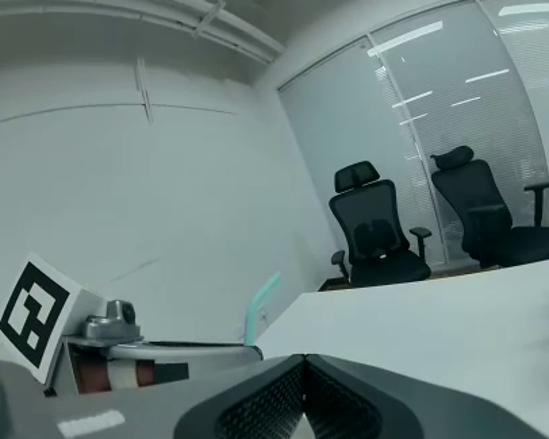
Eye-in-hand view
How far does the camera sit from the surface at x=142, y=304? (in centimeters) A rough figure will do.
100 cm, roughly.

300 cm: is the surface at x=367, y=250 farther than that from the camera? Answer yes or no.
no

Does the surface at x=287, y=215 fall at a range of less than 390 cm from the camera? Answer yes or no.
yes

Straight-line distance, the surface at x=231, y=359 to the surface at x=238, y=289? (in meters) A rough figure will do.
It comes to 1.42 m.

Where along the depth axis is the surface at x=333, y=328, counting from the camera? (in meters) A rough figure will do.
The surface at x=333, y=328 sits about 0.35 m away.

